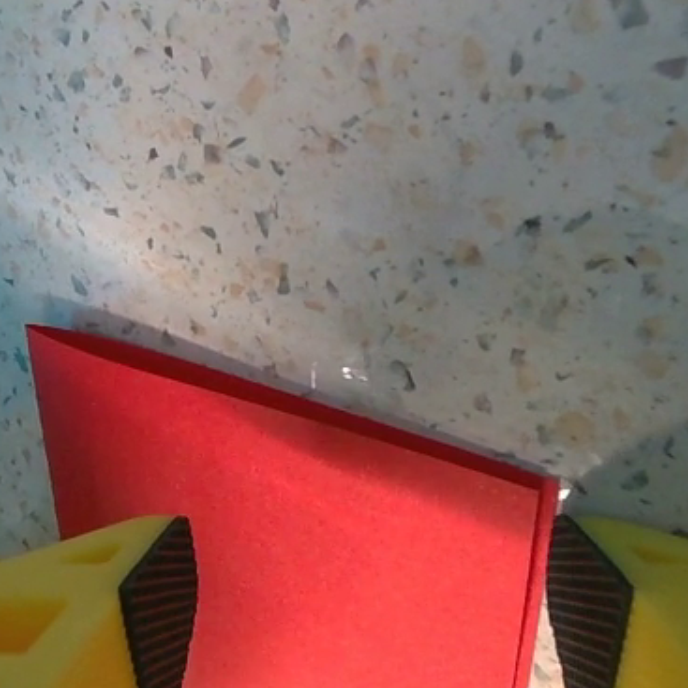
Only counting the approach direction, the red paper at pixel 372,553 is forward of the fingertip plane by 0.9 cm.
